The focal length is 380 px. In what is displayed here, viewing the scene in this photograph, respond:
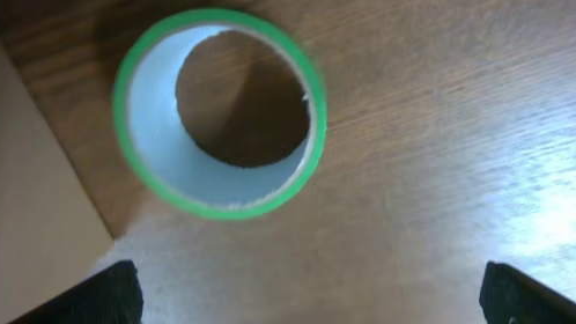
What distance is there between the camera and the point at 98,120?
21.8 cm

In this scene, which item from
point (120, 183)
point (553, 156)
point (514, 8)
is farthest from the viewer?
point (120, 183)

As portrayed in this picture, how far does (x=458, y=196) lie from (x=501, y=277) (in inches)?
5.21

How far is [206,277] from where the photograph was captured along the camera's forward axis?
0.244 m

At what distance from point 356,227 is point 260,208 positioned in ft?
0.251

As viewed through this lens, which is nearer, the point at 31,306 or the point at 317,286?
the point at 31,306

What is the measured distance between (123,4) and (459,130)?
0.622ft

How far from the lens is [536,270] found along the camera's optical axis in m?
0.218

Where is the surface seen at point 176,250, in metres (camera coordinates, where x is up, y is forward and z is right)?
(-0.054, 0.240, -0.068)

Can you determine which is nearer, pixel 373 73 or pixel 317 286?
pixel 373 73

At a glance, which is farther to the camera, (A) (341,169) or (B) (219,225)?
(B) (219,225)

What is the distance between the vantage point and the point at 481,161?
200 mm

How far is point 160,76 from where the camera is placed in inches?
7.24

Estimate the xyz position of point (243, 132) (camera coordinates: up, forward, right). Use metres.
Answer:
(0.017, 0.210, -0.024)

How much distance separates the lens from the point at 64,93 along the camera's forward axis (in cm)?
21.5

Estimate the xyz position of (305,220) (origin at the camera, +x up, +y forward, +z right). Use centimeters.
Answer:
(-3.4, 22.4, 1.1)

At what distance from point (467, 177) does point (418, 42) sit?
80 millimetres

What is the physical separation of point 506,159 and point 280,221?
0.132 m

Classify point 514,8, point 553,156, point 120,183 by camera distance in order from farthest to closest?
1. point 120,183
2. point 553,156
3. point 514,8

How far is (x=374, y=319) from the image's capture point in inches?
9.49

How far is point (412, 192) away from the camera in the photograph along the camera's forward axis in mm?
211

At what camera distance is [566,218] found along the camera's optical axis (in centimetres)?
20.5

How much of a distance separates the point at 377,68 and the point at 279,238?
0.376 feet
